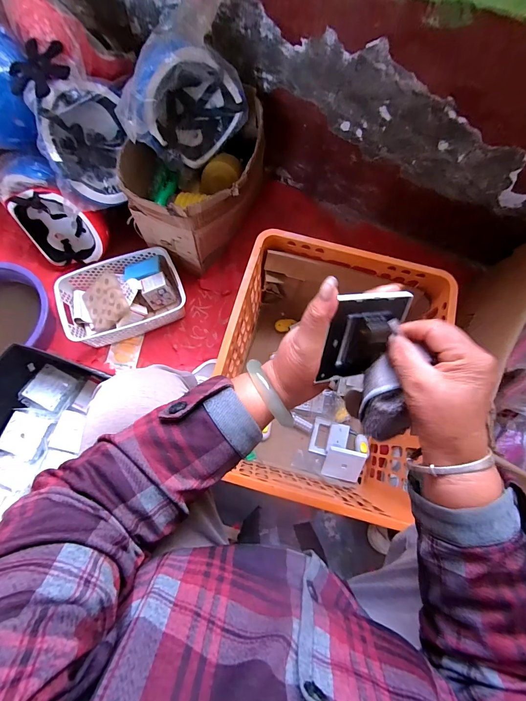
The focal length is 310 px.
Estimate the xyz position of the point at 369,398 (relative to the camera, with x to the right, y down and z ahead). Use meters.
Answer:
(0.094, 0.042, 0.274)

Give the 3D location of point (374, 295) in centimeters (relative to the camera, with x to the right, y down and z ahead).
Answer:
(9.5, -4.7, 26.6)

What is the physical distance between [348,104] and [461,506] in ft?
2.656

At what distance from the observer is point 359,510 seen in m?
0.490

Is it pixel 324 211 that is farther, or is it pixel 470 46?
pixel 324 211

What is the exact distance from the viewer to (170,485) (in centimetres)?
26.4

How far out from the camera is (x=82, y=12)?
740 mm

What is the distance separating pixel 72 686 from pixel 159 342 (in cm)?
77.4

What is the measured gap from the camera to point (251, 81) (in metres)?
0.753

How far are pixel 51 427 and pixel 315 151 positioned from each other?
965 millimetres

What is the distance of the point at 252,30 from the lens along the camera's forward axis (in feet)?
2.078

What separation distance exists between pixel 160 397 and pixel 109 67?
75.4cm

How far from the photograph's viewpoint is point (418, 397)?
0.240 m

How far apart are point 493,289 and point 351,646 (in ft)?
2.521

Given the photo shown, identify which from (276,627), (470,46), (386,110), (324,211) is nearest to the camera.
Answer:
(276,627)

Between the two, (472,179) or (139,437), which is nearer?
(139,437)

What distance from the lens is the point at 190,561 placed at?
0.850 ft

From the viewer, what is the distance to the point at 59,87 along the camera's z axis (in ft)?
2.019

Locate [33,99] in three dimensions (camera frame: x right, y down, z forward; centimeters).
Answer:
(-43.6, -47.6, 59.1)

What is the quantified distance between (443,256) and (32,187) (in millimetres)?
1101

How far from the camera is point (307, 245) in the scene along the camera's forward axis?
620 mm

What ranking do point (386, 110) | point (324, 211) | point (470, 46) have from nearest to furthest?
1. point (470, 46)
2. point (386, 110)
3. point (324, 211)

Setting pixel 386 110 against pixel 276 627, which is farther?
pixel 386 110
